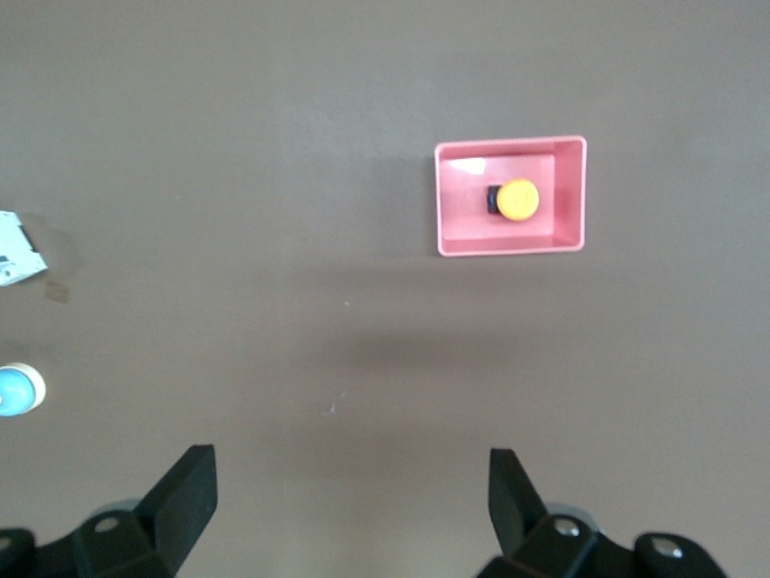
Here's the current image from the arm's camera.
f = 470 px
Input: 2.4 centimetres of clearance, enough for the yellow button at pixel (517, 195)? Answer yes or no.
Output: No.
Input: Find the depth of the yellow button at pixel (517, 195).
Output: The z-distance from the camera to the yellow button at pixel (517, 195) is 0.446 metres.
